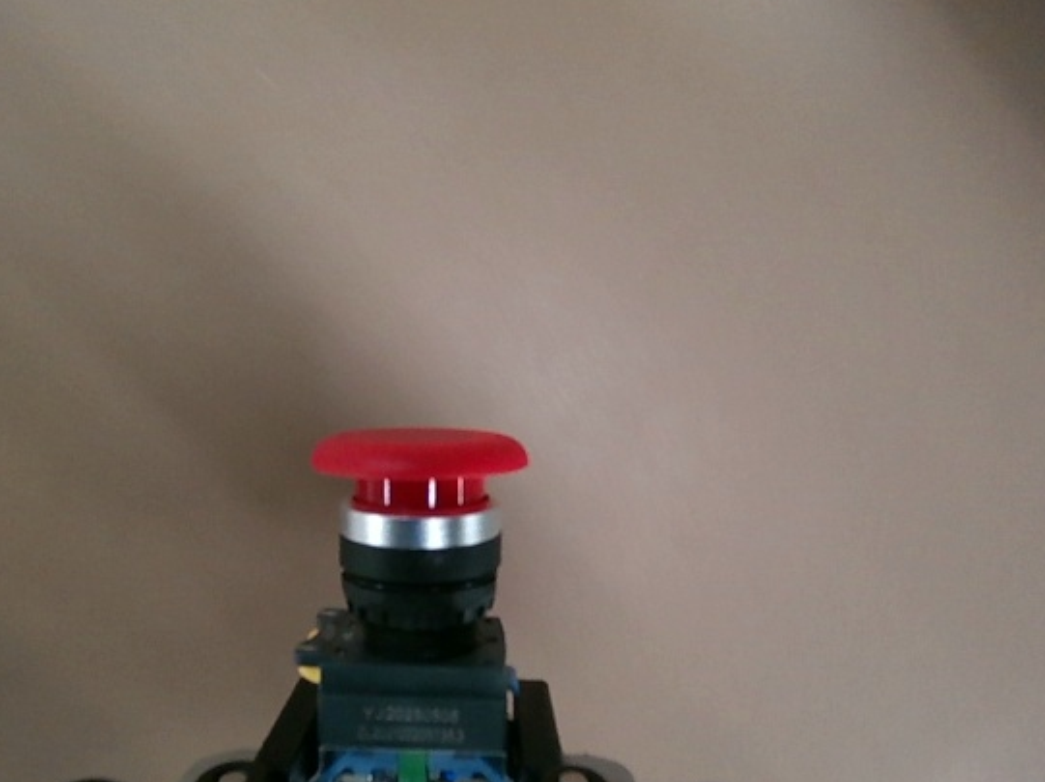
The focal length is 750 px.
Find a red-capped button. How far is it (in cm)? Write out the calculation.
Pixel: (408, 470)
Edge pixels: (321, 472), (508, 472)
Apparent size = 508 − 321 = 187 px
Actual size ≈ 3.3 cm
Depth = focal length × actual size ÷ apparent size = 750 × 3.3 ÷ 187 = 13.2 cm
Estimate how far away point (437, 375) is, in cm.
32.7
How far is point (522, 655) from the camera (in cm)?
34.2
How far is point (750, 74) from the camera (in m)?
0.318
